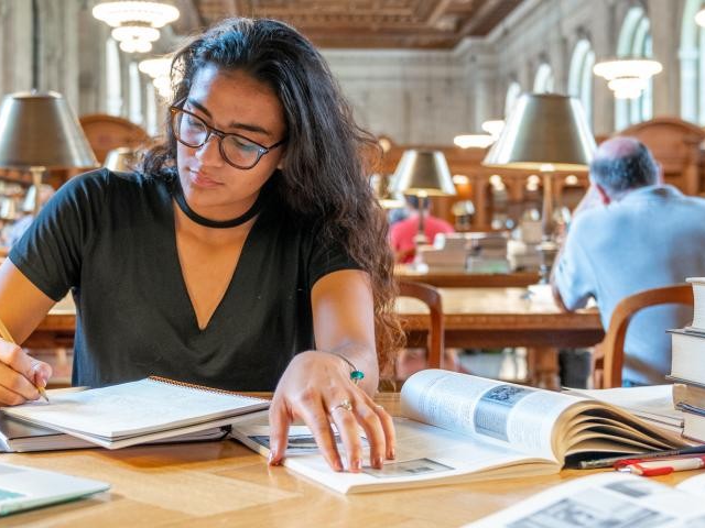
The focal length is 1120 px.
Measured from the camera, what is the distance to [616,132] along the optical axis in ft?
62.7

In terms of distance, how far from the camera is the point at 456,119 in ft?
110

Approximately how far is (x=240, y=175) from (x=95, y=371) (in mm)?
432

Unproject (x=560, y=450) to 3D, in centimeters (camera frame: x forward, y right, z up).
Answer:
(124, 23, -21)

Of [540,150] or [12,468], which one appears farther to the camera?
[540,150]

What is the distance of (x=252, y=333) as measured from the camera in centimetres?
190

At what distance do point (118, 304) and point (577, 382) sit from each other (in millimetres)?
3651

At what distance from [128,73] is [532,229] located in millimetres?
23007

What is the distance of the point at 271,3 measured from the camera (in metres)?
24.5

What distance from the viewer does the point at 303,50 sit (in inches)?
73.8

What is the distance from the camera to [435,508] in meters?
1.08

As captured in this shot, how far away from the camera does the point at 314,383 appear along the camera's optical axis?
1271 mm

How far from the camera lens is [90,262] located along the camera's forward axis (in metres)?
1.91

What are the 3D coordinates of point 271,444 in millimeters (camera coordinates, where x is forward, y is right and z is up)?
(1255, -91, -204)

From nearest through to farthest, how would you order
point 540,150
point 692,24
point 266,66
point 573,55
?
point 266,66 < point 540,150 < point 692,24 < point 573,55

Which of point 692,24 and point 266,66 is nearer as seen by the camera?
point 266,66

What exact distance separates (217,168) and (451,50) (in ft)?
105

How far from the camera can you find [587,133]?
14.4 ft

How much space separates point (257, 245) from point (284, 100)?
0.90 ft

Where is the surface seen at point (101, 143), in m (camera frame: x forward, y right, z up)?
(12.99, -2.94, 1.42)

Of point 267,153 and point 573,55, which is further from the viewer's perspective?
point 573,55

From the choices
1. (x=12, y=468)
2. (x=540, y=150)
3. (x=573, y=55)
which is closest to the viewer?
(x=12, y=468)

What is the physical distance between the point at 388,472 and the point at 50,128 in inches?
123
